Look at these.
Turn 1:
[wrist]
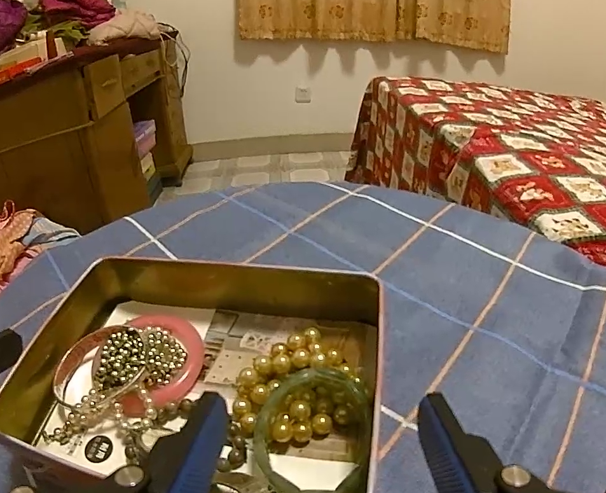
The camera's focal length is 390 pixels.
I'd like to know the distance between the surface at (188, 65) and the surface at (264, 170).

Roughly 76 centimeters.

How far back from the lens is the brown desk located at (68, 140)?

Roughly 96 centimeters.

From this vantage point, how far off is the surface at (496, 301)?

Roughly 27 centimeters.

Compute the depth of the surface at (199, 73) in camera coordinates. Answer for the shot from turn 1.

Roughly 198 centimeters.

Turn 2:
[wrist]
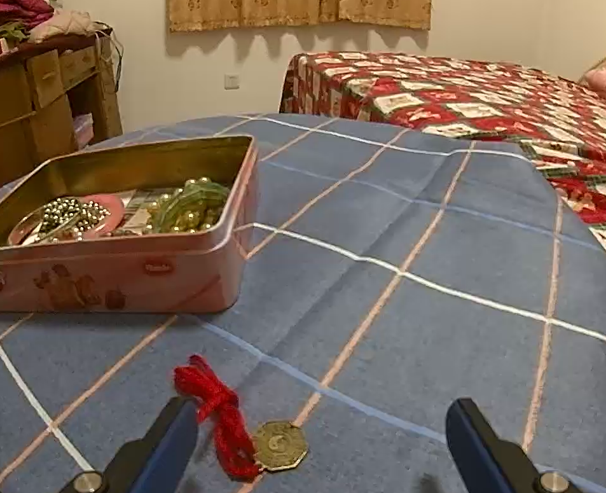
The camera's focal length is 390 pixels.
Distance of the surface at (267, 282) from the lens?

Roughly 22 centimeters.

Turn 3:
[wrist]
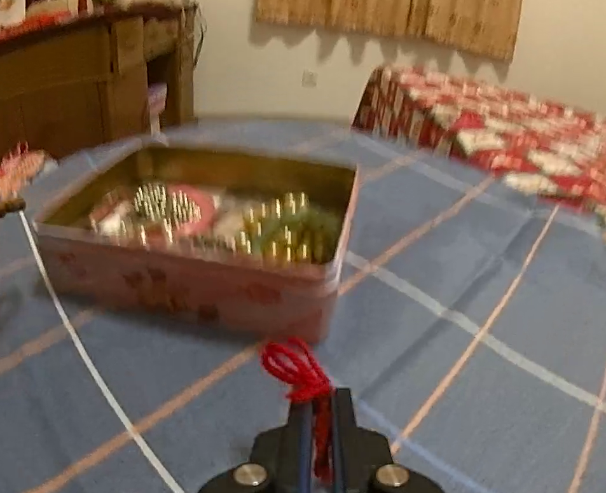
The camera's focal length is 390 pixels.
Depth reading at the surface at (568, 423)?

Roughly 16 centimeters.

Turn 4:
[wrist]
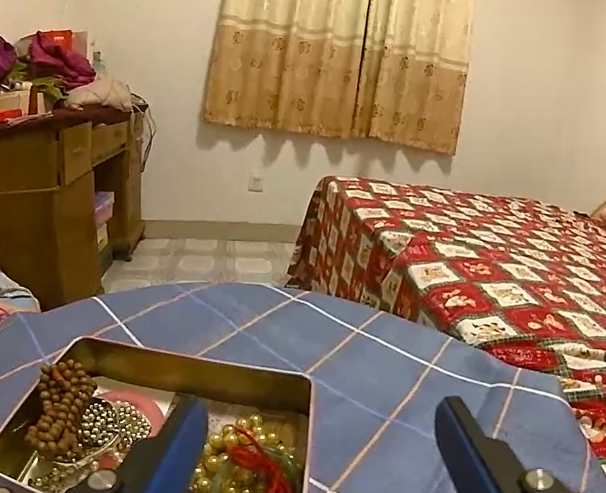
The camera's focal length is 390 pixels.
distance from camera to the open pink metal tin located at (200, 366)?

Roughly 28 centimeters.

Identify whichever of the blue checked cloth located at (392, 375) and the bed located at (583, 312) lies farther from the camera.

The bed.

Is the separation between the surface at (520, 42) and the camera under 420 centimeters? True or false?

True.

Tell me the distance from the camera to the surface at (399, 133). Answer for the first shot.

Roughly 98 centimeters.

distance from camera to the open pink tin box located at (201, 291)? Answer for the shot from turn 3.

Roughly 20 centimeters.

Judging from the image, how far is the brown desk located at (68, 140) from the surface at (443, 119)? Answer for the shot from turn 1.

Roughly 99 centimeters.

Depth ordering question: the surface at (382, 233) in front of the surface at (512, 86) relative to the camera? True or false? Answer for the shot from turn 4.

True.

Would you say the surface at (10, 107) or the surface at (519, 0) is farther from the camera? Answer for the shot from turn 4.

The surface at (519, 0).

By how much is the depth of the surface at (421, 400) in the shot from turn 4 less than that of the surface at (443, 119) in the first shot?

43 centimeters.

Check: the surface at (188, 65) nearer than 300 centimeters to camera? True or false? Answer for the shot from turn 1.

True.

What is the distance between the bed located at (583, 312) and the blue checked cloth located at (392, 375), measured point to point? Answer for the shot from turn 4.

Roughly 42 centimeters.

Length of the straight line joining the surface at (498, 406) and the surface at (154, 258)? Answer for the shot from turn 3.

Roughly 20 centimeters.

